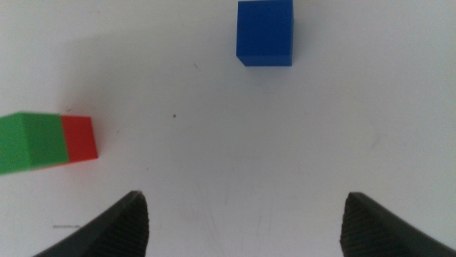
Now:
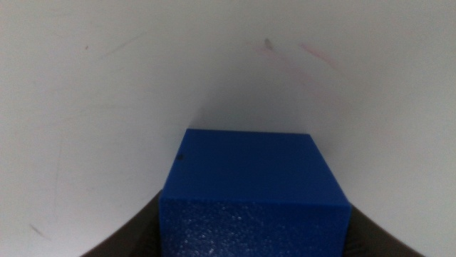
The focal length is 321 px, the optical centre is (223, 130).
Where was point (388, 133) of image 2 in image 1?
[347, 22]
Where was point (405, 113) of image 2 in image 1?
[354, 13]
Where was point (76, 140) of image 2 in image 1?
[222, 29]
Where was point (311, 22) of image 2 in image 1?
out of view
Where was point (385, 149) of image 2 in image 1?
[347, 30]
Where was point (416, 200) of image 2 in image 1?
[365, 54]
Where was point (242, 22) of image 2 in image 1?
out of view
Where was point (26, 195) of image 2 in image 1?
[198, 54]
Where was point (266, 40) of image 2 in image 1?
out of view
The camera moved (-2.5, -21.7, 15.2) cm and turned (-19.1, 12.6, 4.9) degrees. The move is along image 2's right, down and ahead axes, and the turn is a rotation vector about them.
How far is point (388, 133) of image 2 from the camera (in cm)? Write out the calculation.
Match in image 1: (347, 22)
Lens distortion: small
Corrected for the turn = (347, 22) rotated by (19.1, -12.6, -4.9) degrees = (271, -115)
Shift in y = -115 - 133 = -248 px
Pixels from centre = -115 - 130 = -245 px
Depth = (focal length × move down - pixels from centre × move ahead) / shift = (321 × (-21.7) - (-245) × 15.2) / (-248) = (-6965.7 - (-3724)) / (-248) = -3241.7 / (-248) = 13.1 cm
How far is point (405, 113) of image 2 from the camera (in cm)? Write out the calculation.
Match in image 1: (354, 13)
Lens distortion: small
Corrected for the turn = (354, 13) rotated by (19.1, -12.6, -4.9) degrees = (278, -127)
Shift in y = -127 - 113 = -240 px
Pixels from centre = -127 - 130 = -257 px
Depth = (focal length × move down - pixels from centre × move ahead) / shift = (321 × (-21.7) - (-257) × 15.2) / (-240) = (-6965.7 - (-3906.4)) / (-240) = -3059.3 / (-240) = 12.7 cm
